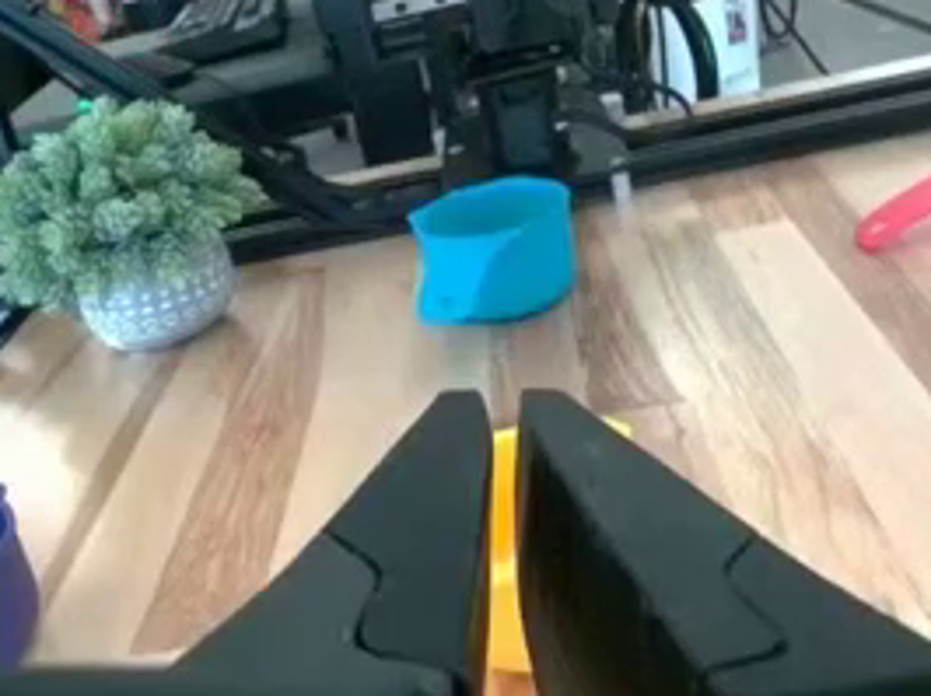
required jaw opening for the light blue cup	7.9 centimetres
